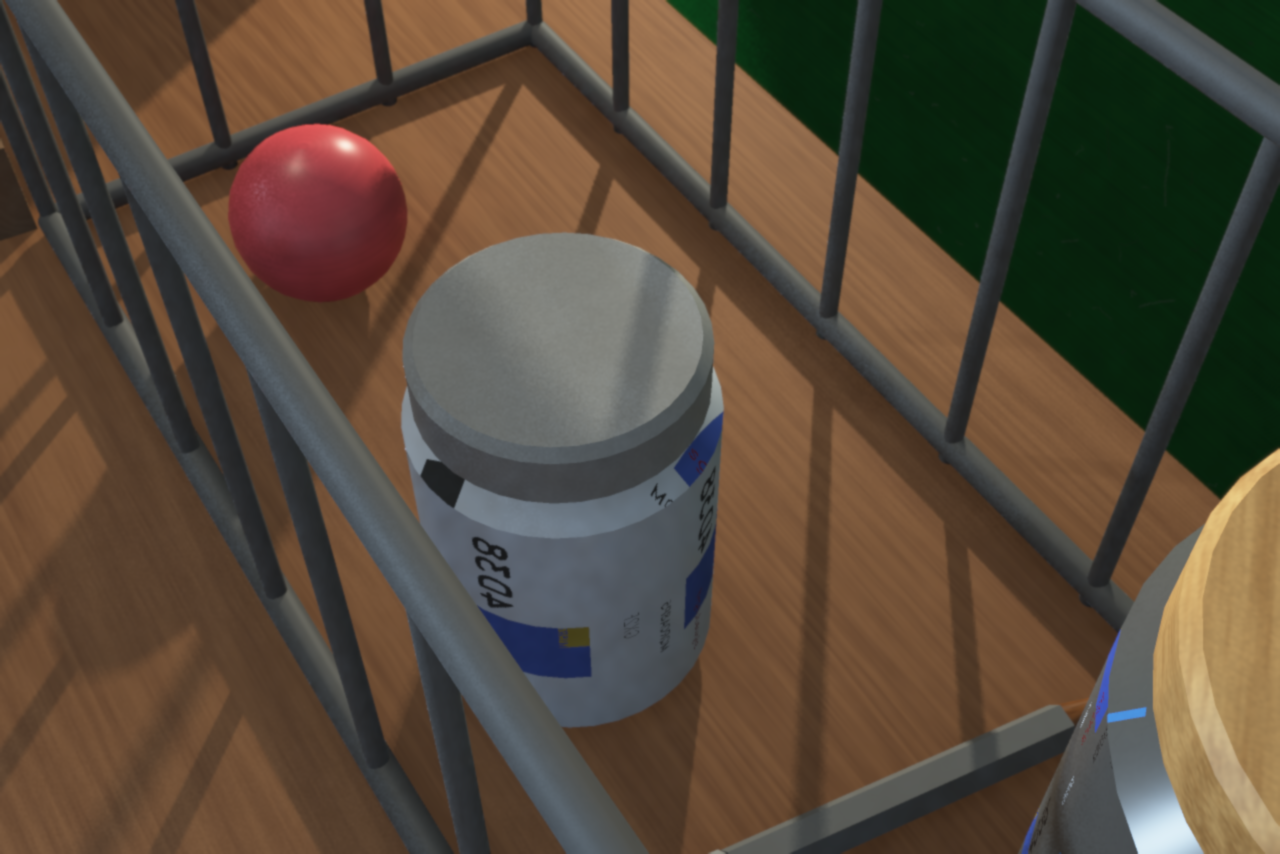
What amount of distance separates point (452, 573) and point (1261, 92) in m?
0.150

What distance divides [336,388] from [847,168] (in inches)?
5.45

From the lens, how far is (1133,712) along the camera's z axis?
179 mm

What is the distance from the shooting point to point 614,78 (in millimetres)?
434

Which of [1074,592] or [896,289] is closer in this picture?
[1074,592]

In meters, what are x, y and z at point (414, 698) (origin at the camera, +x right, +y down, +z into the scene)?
(-0.049, 0.059, 0.331)

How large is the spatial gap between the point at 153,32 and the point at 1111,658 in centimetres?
38.9

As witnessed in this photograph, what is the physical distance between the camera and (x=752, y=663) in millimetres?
336

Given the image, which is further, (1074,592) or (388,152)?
(388,152)

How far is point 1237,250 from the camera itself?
0.259 meters

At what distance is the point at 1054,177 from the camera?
0.765 metres

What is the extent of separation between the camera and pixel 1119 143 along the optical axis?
71.5 centimetres

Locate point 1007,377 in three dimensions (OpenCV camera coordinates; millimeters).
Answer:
(93, -13, 388)

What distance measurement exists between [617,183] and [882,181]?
492 mm

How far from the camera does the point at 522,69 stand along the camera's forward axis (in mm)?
467

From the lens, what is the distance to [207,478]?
358mm

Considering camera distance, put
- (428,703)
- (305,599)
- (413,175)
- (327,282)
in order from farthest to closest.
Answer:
1. (413,175)
2. (327,282)
3. (305,599)
4. (428,703)
